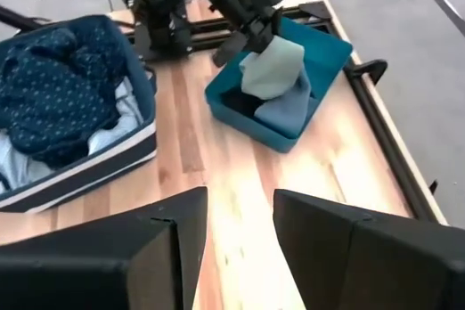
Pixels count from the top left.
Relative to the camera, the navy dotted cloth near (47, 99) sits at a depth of 15.6 inches.
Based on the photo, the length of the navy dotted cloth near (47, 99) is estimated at 9.4 inches.
